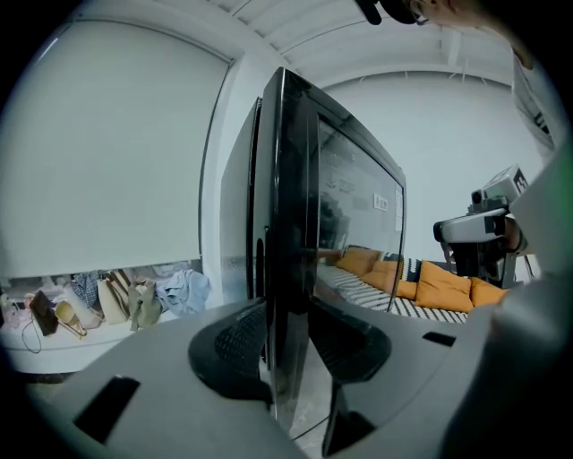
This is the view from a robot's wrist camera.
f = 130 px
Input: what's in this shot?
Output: A wrist view of a gripper with black fingertips at the edge of a glossy black panel with a glass front, with bags and clothes on a ledge to the left and orange cushions on striped fabric to the right.
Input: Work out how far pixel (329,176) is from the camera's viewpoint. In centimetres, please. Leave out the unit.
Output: 11.3
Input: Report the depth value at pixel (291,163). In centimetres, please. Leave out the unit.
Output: 8.9
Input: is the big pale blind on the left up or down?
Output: It's pulled down, with just a gap left at the bottom.
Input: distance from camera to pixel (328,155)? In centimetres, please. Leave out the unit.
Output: 11.1
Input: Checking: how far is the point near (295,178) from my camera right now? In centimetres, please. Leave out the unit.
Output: 9.1
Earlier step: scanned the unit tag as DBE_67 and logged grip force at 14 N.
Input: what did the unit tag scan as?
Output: The unit tag scanned as DBE_67.
